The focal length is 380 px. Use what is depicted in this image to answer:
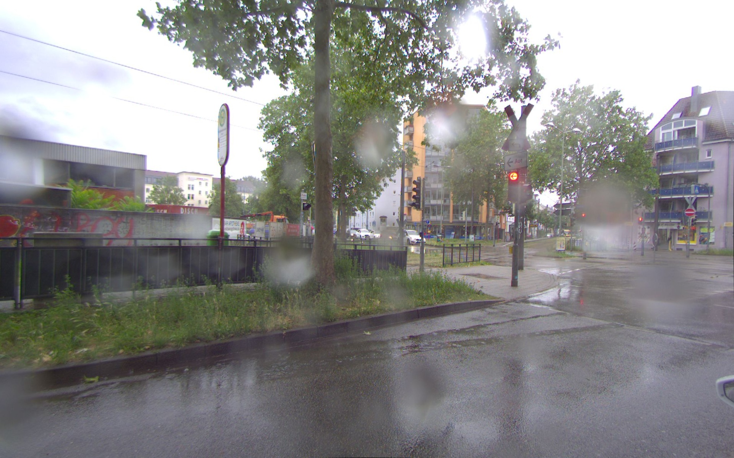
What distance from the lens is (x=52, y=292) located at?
487 cm

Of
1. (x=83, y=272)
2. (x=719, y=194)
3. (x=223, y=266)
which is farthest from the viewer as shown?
(x=719, y=194)

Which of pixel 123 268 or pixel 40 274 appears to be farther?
pixel 123 268

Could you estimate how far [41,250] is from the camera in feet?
18.2

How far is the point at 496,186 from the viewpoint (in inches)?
426

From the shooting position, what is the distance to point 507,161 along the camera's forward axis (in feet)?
35.4

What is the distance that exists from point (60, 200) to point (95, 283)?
10.8 meters

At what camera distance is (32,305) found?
5.39 meters

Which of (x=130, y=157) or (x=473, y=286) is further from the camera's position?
(x=130, y=157)

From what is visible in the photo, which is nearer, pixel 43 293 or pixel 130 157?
pixel 43 293

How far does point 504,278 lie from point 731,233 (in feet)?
153

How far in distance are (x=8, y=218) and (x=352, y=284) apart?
1292 centimetres

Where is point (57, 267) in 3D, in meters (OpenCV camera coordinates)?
(-4.72, 0.52, 5.68)

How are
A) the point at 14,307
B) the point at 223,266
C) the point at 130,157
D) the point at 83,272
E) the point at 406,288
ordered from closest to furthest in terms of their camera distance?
the point at 14,307, the point at 83,272, the point at 223,266, the point at 406,288, the point at 130,157

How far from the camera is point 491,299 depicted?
8062 millimetres

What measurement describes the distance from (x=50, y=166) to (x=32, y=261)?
16777mm

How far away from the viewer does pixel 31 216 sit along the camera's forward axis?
42.8 feet

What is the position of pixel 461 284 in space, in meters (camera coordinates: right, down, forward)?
(2.16, 1.20, 8.90)

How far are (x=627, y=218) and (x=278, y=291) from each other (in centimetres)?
5904

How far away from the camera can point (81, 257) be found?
5.88m

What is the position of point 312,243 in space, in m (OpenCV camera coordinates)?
(-1.06, 0.21, 7.01)

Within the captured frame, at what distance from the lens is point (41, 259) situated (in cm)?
556

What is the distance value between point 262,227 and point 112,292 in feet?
81.4
